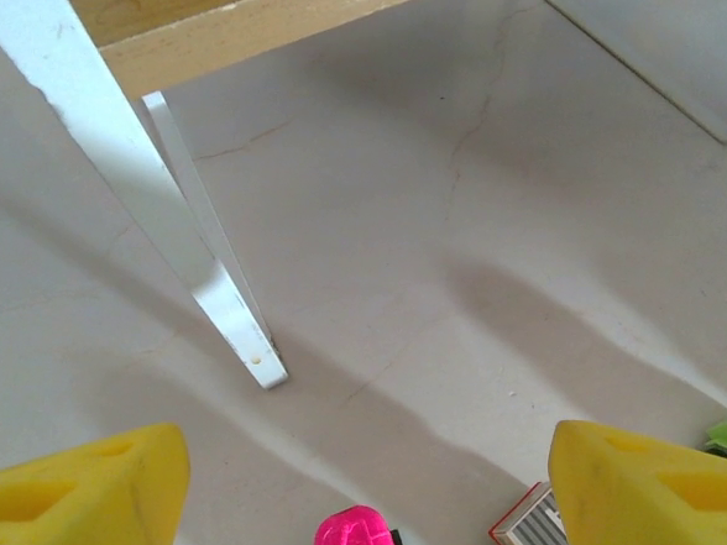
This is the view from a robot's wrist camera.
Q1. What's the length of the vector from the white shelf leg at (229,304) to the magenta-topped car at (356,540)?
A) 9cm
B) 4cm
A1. A

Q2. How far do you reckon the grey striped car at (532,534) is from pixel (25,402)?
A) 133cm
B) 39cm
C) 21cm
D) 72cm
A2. C

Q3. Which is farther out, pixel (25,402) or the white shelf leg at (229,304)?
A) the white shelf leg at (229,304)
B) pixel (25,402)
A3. B

